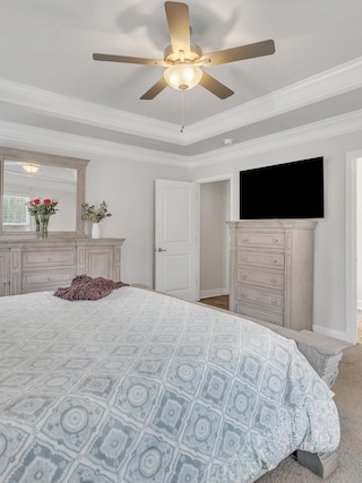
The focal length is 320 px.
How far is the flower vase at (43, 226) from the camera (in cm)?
407.4
